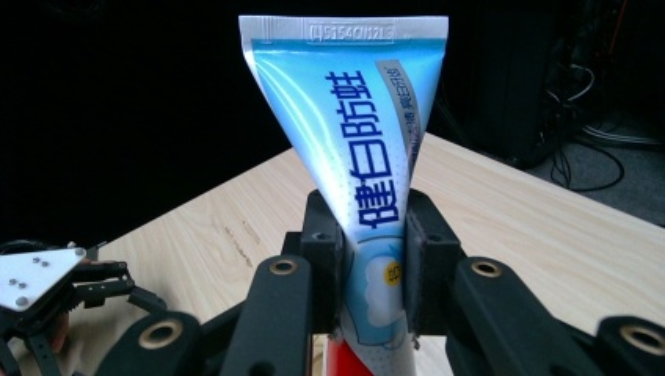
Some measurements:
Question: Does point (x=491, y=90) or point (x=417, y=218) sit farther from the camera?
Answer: Point (x=491, y=90)

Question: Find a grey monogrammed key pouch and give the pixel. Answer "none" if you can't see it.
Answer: none

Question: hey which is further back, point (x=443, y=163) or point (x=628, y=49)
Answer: Point (x=628, y=49)

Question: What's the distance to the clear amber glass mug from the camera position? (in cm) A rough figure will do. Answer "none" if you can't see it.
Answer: none

